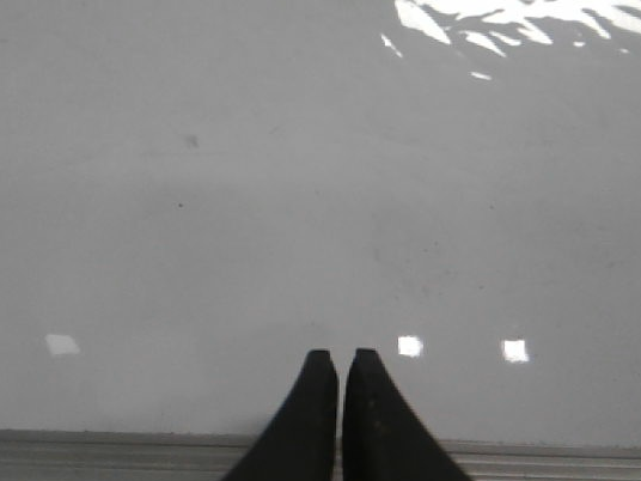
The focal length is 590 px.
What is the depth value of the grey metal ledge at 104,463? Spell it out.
one hundred forty-seven millimetres
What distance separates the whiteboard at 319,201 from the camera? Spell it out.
one hundred fifty-seven millimetres
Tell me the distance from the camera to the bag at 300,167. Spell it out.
not in view
